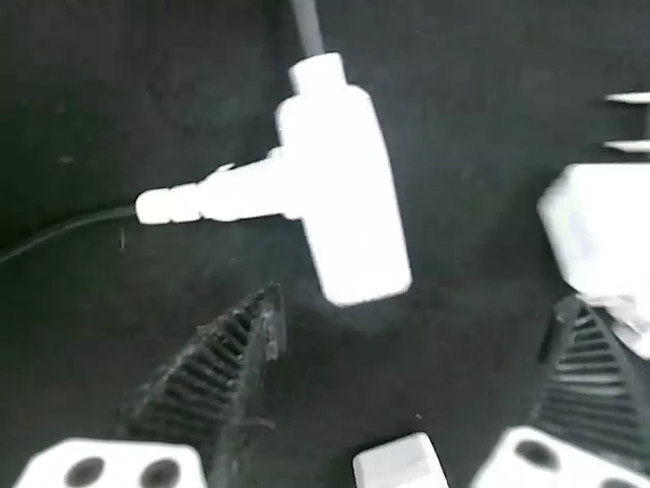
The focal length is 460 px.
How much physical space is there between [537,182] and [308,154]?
0.07 m

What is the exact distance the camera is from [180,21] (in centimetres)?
11.2

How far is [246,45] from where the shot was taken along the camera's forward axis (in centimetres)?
11.5

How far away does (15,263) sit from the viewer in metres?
0.13

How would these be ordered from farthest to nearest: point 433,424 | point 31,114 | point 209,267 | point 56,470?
point 433,424, point 209,267, point 31,114, point 56,470

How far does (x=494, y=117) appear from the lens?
4.98 inches

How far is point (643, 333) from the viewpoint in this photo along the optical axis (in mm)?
147

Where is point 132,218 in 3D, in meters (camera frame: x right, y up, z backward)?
(-0.053, 0.006, -0.130)

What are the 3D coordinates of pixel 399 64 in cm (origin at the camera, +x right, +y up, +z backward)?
(2.1, 4.5, -11.9)

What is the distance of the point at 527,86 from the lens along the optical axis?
0.12 m

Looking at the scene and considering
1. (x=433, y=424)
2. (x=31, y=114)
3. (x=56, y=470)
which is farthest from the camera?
(x=433, y=424)

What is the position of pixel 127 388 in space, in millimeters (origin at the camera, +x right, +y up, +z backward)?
(-63, -50, -153)

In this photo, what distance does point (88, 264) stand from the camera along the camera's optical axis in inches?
5.30

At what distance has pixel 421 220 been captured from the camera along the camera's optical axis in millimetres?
137

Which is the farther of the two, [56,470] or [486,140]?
[486,140]

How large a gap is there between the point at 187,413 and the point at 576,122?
123 mm

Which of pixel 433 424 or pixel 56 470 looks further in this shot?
pixel 433 424

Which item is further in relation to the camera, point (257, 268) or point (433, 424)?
point (433, 424)

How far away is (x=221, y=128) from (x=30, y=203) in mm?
57

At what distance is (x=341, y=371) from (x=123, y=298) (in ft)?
0.24

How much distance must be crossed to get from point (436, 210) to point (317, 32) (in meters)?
0.06

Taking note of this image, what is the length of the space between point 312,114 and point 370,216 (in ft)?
0.09

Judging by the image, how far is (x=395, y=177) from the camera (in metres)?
0.13
